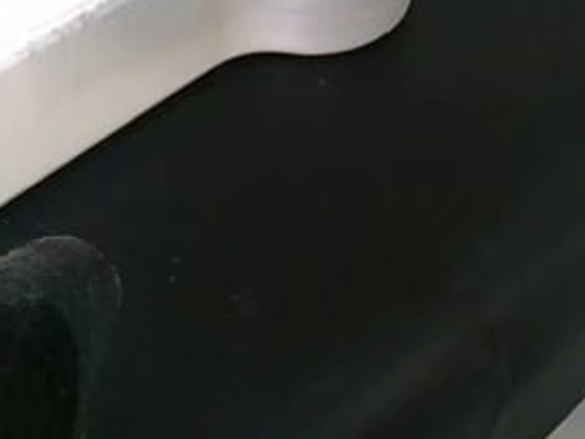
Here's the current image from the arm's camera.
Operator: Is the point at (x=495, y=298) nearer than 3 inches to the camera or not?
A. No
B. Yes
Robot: A
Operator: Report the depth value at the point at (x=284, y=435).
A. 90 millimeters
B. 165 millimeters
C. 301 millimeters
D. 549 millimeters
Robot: B
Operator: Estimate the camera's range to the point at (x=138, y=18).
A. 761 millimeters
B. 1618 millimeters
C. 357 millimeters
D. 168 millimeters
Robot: D
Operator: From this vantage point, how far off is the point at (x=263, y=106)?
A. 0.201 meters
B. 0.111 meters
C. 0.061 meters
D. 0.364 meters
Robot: A
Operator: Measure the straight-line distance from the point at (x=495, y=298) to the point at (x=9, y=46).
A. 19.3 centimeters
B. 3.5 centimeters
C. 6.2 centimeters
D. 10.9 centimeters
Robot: D
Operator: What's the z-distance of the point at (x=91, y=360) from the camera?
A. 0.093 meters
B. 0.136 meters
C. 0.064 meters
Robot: A
